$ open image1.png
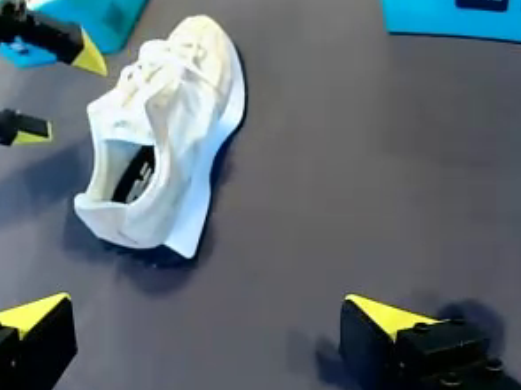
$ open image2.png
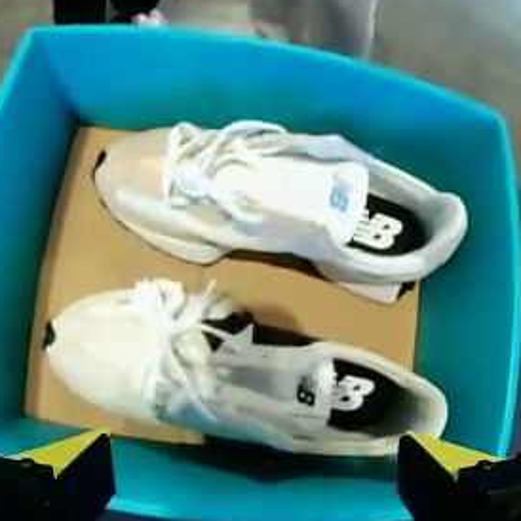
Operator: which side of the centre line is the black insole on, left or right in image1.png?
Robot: left
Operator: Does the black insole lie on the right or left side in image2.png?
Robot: right
